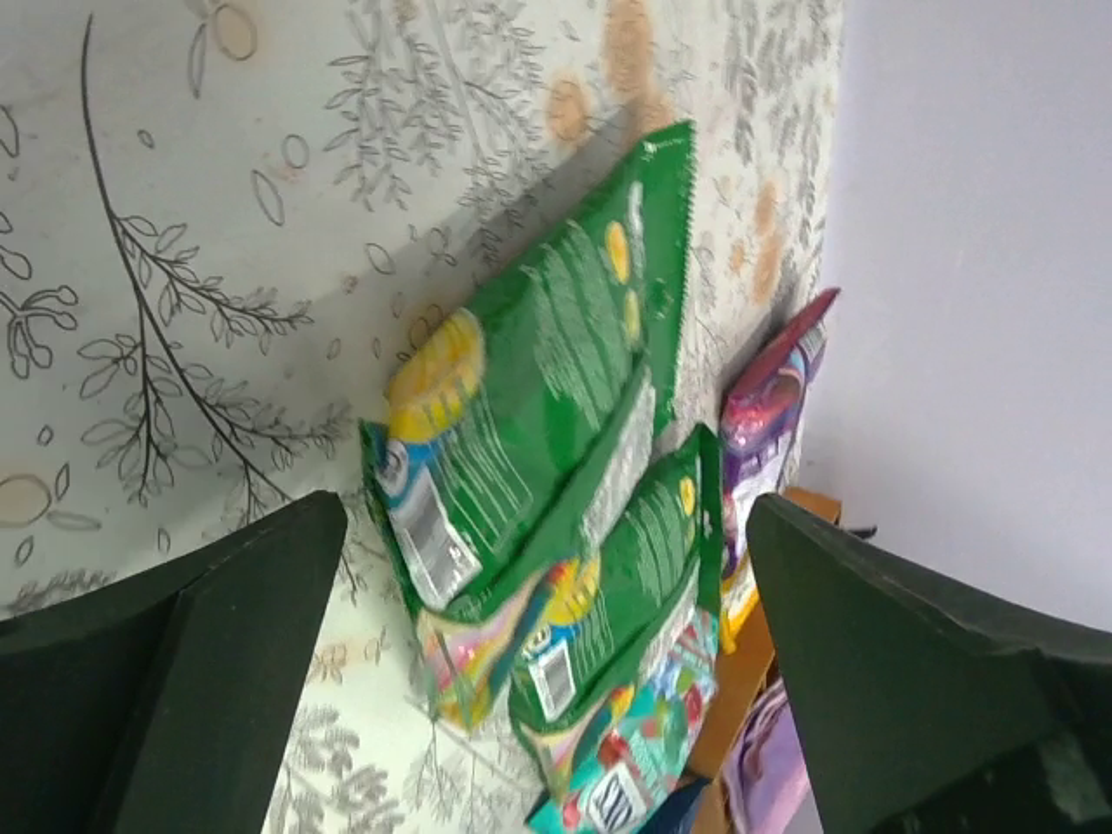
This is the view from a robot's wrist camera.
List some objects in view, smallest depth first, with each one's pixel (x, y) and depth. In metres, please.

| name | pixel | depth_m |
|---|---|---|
| green snack bag | [490, 417] | 0.167 |
| green snack bag | [468, 648] | 0.183 |
| green snack bag | [668, 207] | 0.229 |
| green snack bag | [581, 671] | 0.280 |
| green snack bag | [642, 760] | 0.389 |
| purple plastic package | [761, 410] | 0.391 |
| brown cardboard box | [741, 676] | 0.508 |
| purple plastic package | [765, 775] | 0.547 |

